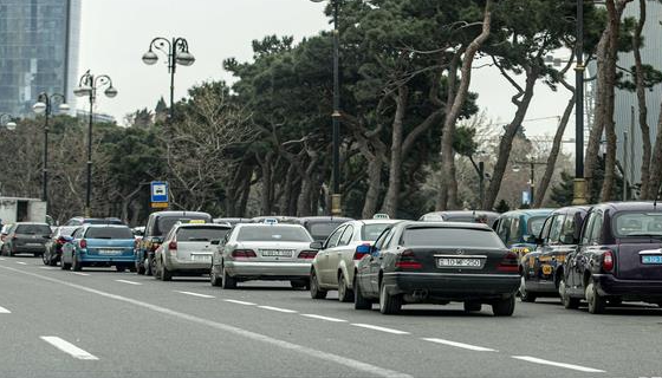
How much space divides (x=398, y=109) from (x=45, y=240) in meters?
19.0

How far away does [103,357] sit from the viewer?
13611 millimetres

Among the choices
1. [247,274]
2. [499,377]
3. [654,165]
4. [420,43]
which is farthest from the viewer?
[420,43]

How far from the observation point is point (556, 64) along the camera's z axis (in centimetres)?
7939

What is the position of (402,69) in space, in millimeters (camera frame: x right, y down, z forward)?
(3371, -5656, 73648)

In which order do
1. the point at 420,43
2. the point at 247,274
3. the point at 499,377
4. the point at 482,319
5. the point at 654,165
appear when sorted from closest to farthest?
the point at 499,377 → the point at 482,319 → the point at 247,274 → the point at 654,165 → the point at 420,43

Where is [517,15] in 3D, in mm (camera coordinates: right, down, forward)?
(7147, -6648, 59890)

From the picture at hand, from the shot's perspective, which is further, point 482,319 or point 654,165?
point 654,165

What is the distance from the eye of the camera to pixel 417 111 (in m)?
78.5

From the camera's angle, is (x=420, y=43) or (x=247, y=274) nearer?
(x=247, y=274)

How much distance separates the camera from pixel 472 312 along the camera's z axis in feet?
75.4

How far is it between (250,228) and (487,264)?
1112 centimetres

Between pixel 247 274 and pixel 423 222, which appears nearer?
pixel 423 222

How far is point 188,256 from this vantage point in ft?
119

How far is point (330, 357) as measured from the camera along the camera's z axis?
45.1ft

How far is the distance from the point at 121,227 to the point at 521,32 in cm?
2405

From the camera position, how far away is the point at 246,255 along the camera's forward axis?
3108 cm

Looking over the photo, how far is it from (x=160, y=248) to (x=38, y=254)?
109 ft

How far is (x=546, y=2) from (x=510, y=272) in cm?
3451

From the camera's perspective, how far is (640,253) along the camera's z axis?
22167mm

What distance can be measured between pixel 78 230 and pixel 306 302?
22.2 m

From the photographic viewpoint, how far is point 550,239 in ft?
87.2

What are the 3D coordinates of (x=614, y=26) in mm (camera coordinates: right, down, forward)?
(9319, -5350, 51308)
